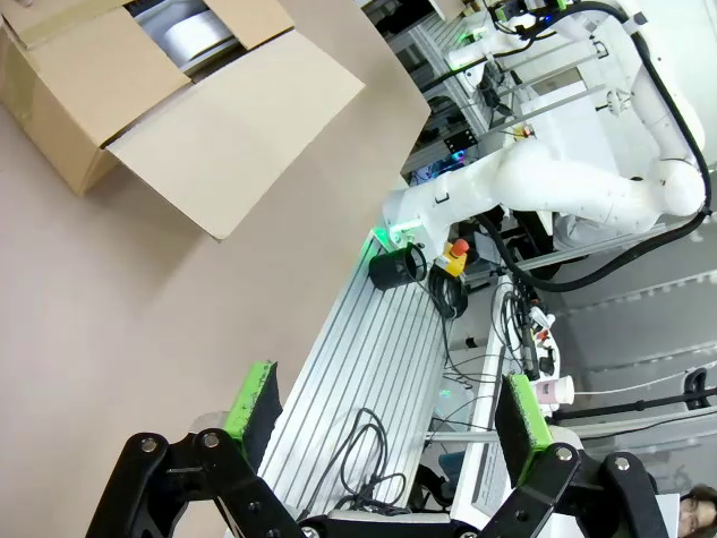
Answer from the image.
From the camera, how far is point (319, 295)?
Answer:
56.7 cm
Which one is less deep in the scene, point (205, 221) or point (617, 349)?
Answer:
Point (205, 221)
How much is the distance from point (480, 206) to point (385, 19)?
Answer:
197.9 cm
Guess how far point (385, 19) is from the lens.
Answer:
223.1 cm
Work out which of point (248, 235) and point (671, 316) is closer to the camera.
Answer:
Point (248, 235)
